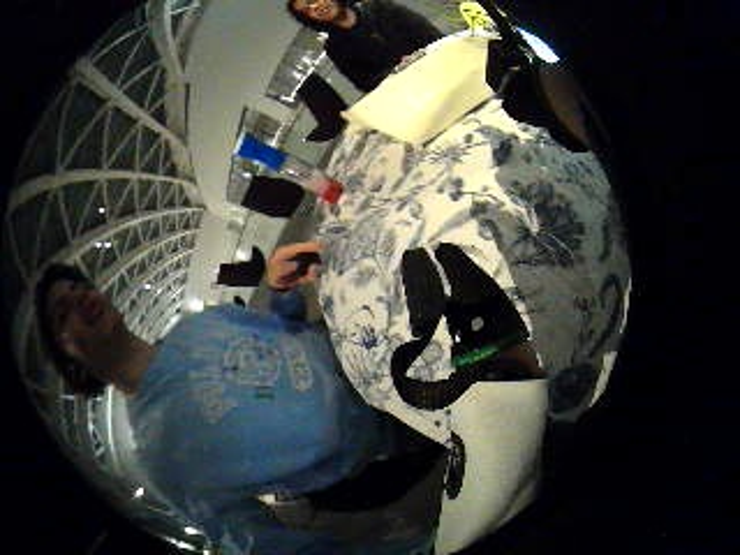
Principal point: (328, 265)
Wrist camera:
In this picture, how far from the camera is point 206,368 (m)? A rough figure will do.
0.24 m.
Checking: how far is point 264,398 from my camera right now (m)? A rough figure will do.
The depth is 0.23 m.
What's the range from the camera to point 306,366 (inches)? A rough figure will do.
Somewhere near 12 in.
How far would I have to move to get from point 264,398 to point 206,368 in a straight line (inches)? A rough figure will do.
~4 in
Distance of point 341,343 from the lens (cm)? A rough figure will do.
Approximately 24 cm.
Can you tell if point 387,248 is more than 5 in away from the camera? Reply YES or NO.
YES
